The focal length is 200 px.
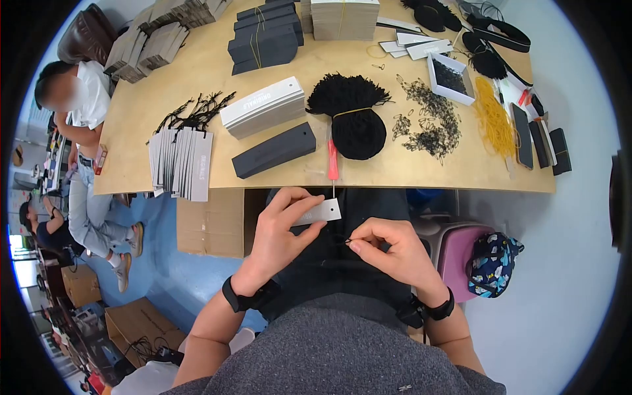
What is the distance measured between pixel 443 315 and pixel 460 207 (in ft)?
2.96

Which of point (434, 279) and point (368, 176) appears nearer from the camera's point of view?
point (434, 279)

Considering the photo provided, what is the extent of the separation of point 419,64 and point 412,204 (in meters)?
0.77

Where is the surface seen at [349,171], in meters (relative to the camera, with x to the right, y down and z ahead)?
(0.049, -0.048, 0.308)

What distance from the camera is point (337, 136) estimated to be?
0.29 metres

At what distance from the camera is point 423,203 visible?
97.5cm

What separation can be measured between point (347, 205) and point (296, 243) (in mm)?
249

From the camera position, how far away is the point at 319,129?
0.32m

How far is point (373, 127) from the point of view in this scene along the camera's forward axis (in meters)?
0.27

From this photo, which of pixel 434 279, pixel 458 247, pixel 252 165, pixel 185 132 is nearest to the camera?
pixel 434 279

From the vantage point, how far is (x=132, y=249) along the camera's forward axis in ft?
3.18

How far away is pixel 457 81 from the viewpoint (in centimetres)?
30.2

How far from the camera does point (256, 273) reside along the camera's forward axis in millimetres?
264

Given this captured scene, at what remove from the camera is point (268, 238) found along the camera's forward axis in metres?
0.25

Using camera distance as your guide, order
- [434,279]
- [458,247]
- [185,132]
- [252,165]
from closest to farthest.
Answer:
[434,279], [252,165], [185,132], [458,247]

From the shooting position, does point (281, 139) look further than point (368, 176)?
No

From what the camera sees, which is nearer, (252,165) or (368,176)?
(252,165)

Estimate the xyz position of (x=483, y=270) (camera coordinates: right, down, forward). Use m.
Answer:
(0.530, 0.219, 0.454)

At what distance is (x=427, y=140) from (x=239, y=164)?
0.31m

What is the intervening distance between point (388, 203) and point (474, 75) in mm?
398

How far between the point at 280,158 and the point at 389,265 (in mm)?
204

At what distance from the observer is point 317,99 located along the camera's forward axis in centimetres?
30.4

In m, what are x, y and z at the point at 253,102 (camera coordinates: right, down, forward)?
(-0.094, -0.147, 0.260)
